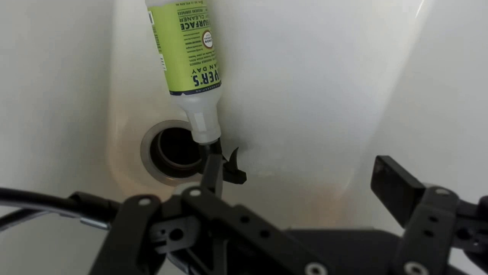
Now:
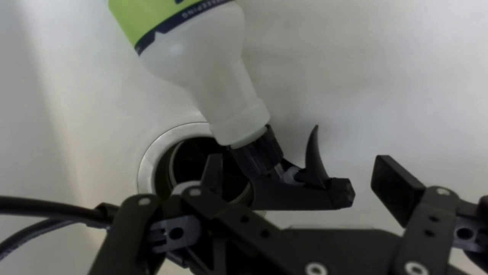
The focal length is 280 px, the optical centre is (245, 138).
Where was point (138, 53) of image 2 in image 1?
[170, 94]
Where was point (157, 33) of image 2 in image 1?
[183, 93]
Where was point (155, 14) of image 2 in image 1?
[185, 86]
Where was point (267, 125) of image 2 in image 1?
[219, 138]
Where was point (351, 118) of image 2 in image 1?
[261, 143]
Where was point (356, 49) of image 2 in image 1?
[272, 113]
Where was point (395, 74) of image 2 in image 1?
[287, 130]
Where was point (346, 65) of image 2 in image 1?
[266, 118]
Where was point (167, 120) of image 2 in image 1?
[168, 115]
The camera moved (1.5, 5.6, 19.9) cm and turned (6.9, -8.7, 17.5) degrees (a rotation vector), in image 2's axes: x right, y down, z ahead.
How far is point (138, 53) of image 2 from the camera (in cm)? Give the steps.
Match in image 1: (170, 94)
Lens distortion: small
Without the rotation = (170, 94) rotated by (-6.9, 8.7, -17.5) degrees = (210, 146)
Shift in y = 146 − 53 = 93 px
Pixels from centre = 146 − 138 = 8 px
Depth = (focal length × move down − pixels from centre × move ahead) ÷ shift = (280 × 5.6 − 8 × 19.9) ÷ 93 = (1568 − 159.2) ÷ 93 = 1408.8 ÷ 93 = 15.1 cm
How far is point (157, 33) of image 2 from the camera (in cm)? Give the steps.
Match in image 1: (183, 93)
Lens distortion: small
Without the rotation = (183, 93) rotated by (-6.9, 8.7, -17.5) degrees = (221, 141)
Shift in y = 141 − 33 = 108 px
Pixels from centre = 141 − 138 = 3 px
Depth = (focal length × move down − pixels from centre × move ahead) ÷ shift = (280 × 5.6 − 3 × 19.9) ÷ 108 = (1568 − 59.7) ÷ 108 = 1508.3 ÷ 108 = 14.0 cm
